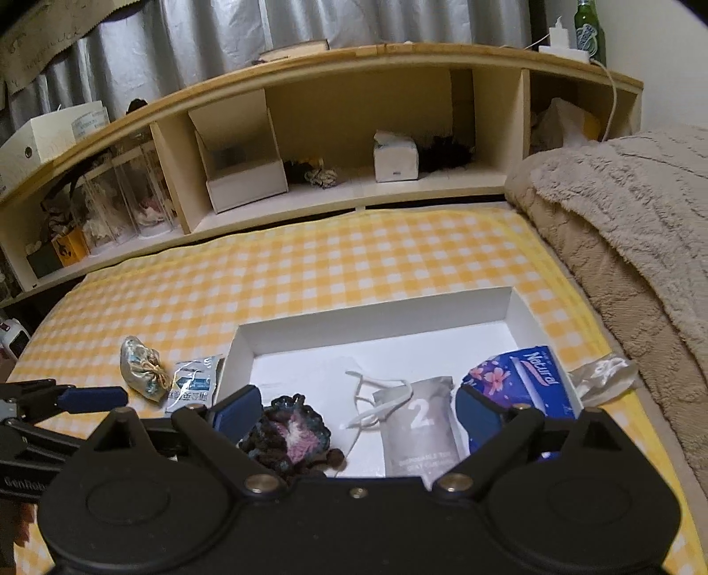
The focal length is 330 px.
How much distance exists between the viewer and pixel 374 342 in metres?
0.370

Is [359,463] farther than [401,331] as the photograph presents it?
No

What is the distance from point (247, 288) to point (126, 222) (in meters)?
0.510

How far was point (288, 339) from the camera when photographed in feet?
1.206

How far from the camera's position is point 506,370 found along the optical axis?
0.250 m

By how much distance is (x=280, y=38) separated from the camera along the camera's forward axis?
1.989 ft

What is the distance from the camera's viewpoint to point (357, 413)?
0.307 m

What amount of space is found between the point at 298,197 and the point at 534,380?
56.8 centimetres

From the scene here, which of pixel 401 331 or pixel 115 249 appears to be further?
pixel 115 249

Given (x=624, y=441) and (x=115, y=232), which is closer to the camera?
(x=624, y=441)

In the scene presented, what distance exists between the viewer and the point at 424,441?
25.2cm

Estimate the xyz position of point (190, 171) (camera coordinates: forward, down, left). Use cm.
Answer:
(58.8, -28.7, 36.1)

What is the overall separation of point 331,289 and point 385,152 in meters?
0.340

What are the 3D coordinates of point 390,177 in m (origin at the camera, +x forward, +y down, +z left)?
(0.642, -0.269, -0.059)

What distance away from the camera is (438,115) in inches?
28.03

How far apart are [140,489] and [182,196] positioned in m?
0.659

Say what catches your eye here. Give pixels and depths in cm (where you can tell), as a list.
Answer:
- blue patterned pouch (142, 369): 31.5 cm
- wooden headboard shelf (354, 132): 72.3 cm
- tissue box (397, 154): 61.0 cm
- purple tissue pack (517, 380): 23.8 cm
- crumpled clear wrapper (601, 377)
- white shallow box (375, 319): 36.0 cm

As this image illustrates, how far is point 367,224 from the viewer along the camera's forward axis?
1.814ft
